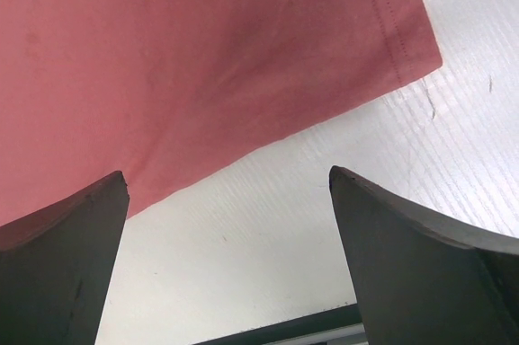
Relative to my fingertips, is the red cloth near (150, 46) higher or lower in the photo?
Higher
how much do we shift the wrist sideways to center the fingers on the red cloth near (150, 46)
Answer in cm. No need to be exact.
Left by 5 cm
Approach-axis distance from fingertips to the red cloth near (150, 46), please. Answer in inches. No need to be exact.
4 in
